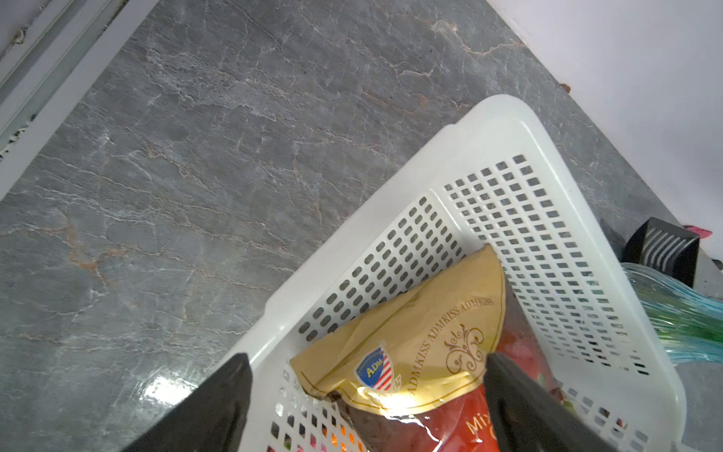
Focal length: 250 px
Given the gripper's current pointing direction, how far ahead of the fingertips is the white basket seen at (485, 187), in centimeters? No need to be exact. Tell me briefly.
13 centimeters more.

How far is the white basket seen at (485, 187) displaced sideways from the gripper fingers, in centimeters? No need to be exact. Tell me briefly.
That's 9 centimeters right.

